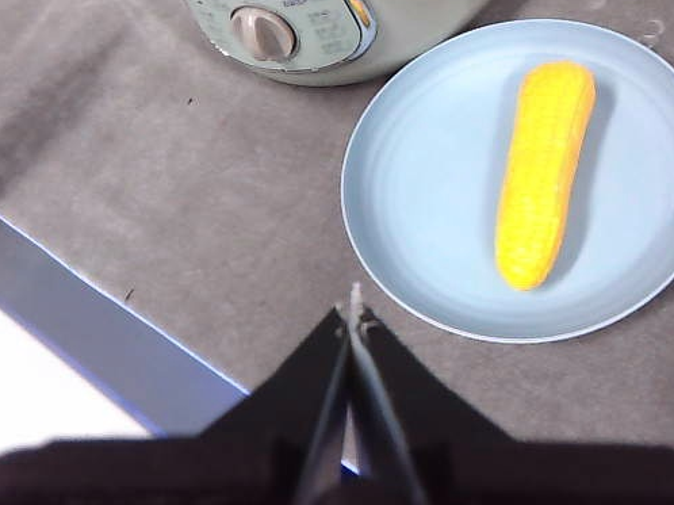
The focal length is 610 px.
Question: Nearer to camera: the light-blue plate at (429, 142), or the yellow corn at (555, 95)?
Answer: yellow corn

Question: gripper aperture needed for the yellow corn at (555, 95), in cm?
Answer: 3.4

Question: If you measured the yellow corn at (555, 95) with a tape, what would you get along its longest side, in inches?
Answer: 5.1

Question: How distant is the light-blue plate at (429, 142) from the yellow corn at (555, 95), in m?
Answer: 0.085

